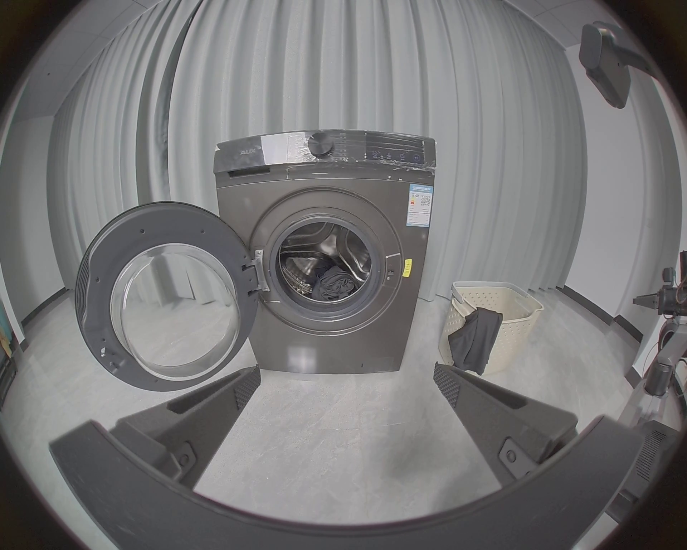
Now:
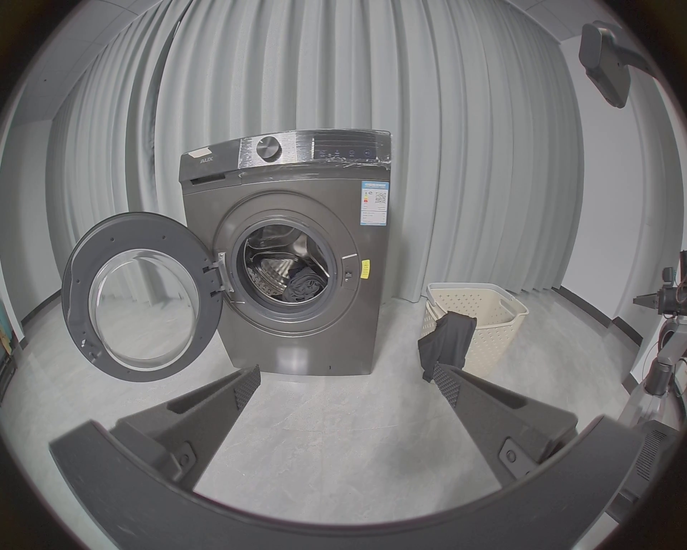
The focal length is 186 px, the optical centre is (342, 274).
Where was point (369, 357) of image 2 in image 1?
[400, 353]
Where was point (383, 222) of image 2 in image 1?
[426, 224]
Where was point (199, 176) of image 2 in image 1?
[239, 168]
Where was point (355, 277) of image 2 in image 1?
[397, 276]
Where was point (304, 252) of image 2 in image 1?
[331, 251]
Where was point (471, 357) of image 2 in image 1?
[494, 350]
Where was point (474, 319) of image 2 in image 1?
[501, 314]
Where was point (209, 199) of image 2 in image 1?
[249, 193]
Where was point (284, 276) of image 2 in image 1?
[308, 275]
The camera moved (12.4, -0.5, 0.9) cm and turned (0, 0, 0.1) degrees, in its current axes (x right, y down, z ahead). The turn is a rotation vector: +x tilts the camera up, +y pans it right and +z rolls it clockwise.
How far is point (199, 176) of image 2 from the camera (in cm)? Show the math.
Same point in image 1: (239, 168)
Lens distortion: too large to triangulate
Depth: about 38.8 cm
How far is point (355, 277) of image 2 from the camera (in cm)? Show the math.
Same point in image 1: (397, 276)
Lens distortion: small
Without the rotation = (397, 276) rotated by (0, 0, -0.1) degrees = (397, 276)
Parallax in x = 397 - 355 = 42 px
Pixels from centre = 397 - 342 = 55 px
Depth = (focal length * move right - pixels from centre * move ahead) / parallax = (186 * 12.4 - 55 * 0.9) / 42 = (2306.4 - 49.5) / 42 = 2256.9 / 42 = 53.7 cm
